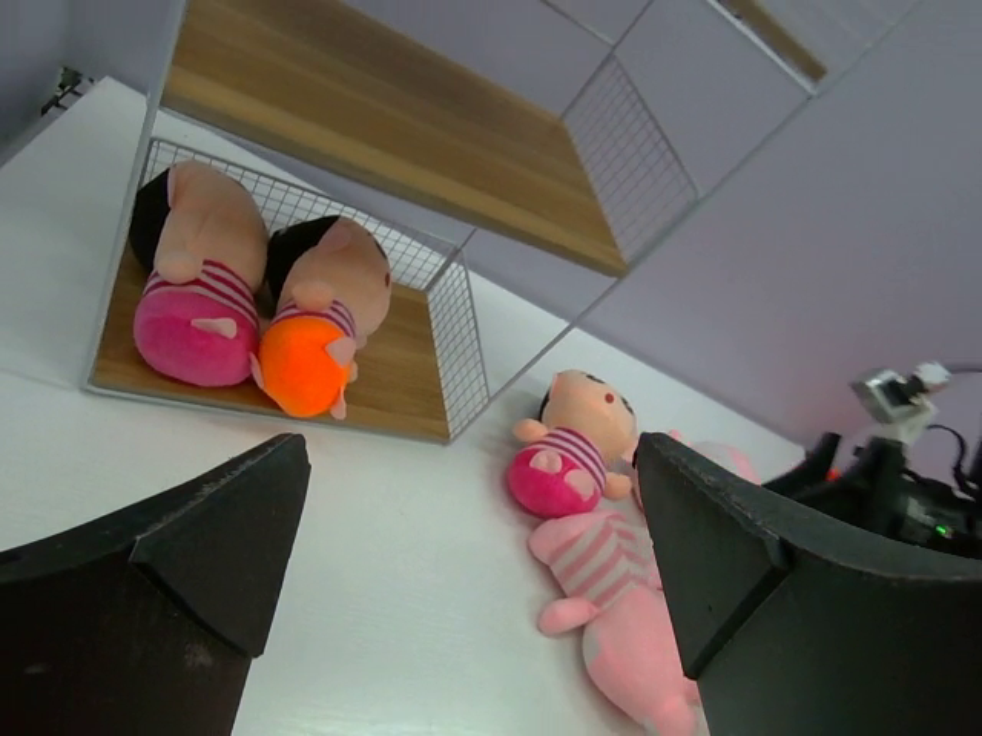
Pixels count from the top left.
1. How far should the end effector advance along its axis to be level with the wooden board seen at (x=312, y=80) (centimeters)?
25.5 cm
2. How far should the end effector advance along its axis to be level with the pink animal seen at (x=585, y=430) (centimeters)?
24.6 cm
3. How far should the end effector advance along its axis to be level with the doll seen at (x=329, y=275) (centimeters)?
26.2 cm
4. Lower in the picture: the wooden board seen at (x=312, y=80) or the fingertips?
the fingertips
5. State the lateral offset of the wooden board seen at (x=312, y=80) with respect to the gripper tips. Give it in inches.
left by 3.7 in
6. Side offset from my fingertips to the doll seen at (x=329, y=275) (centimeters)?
left by 11.8 cm
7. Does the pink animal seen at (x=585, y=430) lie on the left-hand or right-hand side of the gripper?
right
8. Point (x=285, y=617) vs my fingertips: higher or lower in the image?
lower
